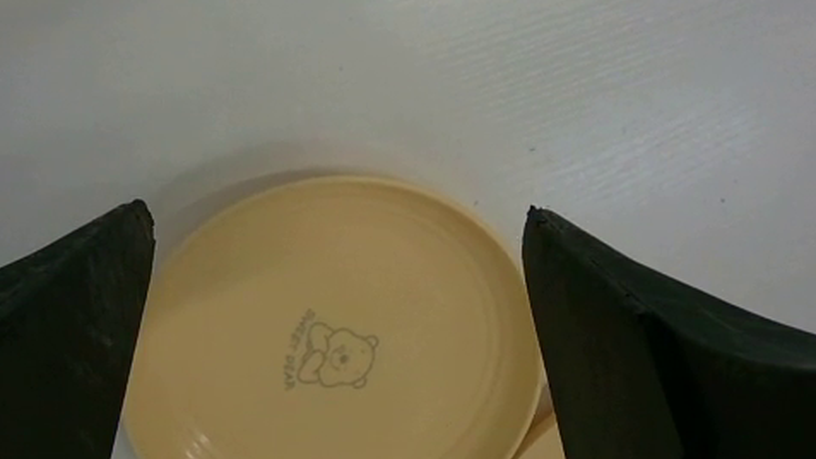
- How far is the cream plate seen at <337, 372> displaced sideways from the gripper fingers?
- Left by 1.0 cm
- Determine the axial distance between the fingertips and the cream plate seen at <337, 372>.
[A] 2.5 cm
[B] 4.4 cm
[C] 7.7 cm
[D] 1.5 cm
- [B] 4.4 cm
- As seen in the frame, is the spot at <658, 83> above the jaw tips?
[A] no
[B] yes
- [B] yes
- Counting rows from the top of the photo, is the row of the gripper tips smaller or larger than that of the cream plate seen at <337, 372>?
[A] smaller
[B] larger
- [A] smaller
